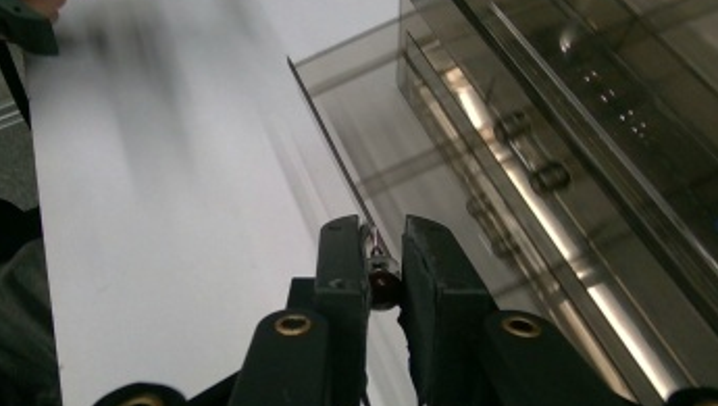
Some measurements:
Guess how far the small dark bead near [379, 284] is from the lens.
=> 0.092 meters.
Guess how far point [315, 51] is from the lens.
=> 0.324 meters.
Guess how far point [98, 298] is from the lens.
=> 0.251 meters.
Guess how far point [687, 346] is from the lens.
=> 0.143 meters.
